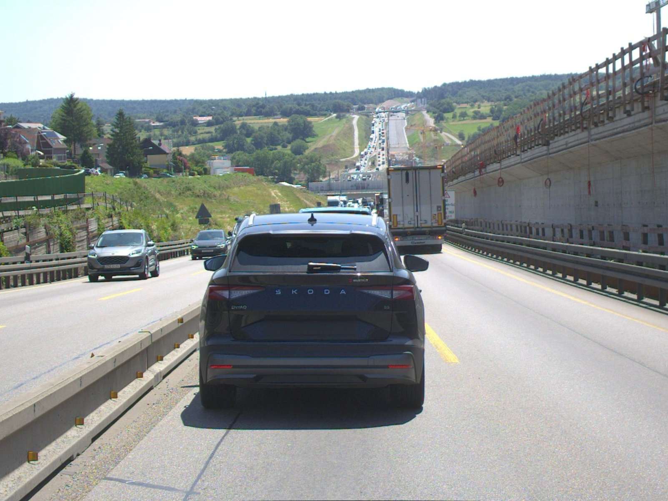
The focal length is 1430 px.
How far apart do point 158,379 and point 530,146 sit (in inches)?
2201

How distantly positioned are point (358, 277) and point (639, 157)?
36.7m

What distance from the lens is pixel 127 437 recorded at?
10292 millimetres

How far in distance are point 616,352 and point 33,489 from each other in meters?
10.6

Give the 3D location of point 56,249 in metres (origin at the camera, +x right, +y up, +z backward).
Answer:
(-9.66, 0.03, -49.89)

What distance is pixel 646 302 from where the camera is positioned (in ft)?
88.0

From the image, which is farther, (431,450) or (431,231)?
(431,231)

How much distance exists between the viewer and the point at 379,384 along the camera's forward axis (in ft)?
34.3

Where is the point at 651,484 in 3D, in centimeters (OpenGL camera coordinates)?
(187, -137, -841)

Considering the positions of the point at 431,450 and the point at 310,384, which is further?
the point at 310,384

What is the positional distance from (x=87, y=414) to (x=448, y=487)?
2877 millimetres

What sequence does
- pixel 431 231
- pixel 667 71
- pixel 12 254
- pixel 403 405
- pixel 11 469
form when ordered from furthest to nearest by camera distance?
1. pixel 431 231
2. pixel 12 254
3. pixel 667 71
4. pixel 403 405
5. pixel 11 469

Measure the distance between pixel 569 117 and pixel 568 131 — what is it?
20.2 inches

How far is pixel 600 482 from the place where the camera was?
8432 mm

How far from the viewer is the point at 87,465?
9.16m

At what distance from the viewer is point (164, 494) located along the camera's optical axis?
813 cm

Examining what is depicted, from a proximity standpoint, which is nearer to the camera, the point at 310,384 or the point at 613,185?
the point at 310,384

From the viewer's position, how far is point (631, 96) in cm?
4172

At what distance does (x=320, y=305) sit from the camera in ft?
34.5

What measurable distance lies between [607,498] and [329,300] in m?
3.11

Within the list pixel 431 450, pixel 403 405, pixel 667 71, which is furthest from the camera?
pixel 667 71

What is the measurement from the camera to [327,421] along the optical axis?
11.0m

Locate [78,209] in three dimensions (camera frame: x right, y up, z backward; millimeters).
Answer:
(-10123, 1612, -56840)
